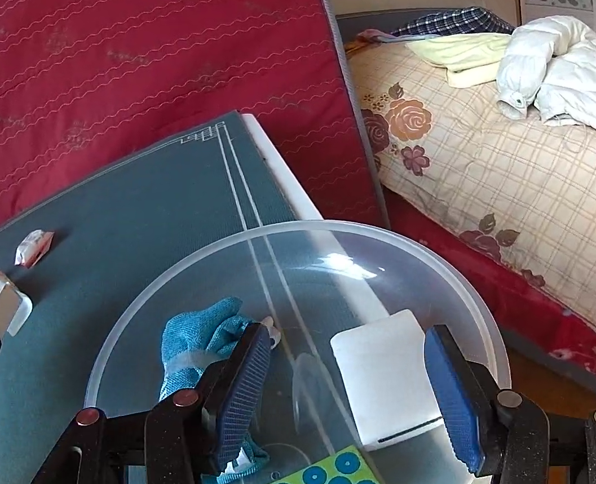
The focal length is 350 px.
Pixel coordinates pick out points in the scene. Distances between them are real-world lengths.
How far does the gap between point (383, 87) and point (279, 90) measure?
0.361 m

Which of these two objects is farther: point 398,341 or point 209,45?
point 209,45

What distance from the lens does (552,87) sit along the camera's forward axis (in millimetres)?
605

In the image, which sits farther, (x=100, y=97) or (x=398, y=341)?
(x=100, y=97)

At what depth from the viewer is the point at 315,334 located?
21.0 cm

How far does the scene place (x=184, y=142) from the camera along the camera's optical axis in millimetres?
579

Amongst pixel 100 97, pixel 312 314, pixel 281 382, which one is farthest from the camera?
pixel 100 97

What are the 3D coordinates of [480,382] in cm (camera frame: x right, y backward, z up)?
(4.8, -7.9, -3.9)

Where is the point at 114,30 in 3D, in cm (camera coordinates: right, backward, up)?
(-42.0, -58.0, 45.3)

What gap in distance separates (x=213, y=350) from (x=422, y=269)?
125 millimetres

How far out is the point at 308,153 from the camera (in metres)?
0.781

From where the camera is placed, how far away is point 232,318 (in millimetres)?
190

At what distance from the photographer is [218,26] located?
25.34 inches

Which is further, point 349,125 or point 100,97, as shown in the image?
point 349,125

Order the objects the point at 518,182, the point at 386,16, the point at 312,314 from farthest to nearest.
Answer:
the point at 386,16, the point at 518,182, the point at 312,314

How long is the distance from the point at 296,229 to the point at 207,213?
0.154 meters

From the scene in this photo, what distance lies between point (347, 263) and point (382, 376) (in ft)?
0.324

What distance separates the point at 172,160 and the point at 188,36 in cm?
33.0

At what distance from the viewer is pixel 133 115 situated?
645 mm

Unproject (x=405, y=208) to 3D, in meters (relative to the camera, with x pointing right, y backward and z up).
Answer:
(0.298, -0.934, 0.095)

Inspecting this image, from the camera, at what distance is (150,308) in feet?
0.721

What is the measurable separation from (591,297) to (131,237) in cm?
83.4

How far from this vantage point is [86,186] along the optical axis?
0.553 metres
